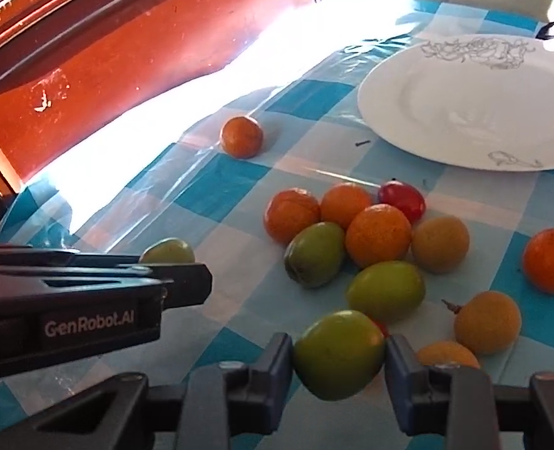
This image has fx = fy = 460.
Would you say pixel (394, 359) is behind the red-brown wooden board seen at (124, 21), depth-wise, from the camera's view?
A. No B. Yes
A.
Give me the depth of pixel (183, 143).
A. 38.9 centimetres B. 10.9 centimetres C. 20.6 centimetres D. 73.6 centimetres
A.
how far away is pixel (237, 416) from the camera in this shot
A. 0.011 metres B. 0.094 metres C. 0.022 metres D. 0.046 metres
B.
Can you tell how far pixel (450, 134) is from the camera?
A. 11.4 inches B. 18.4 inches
A.
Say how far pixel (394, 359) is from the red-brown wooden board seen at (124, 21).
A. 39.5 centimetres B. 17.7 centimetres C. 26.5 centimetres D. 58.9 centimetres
A.
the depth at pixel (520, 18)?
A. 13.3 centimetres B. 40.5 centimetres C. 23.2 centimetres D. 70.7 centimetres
B.
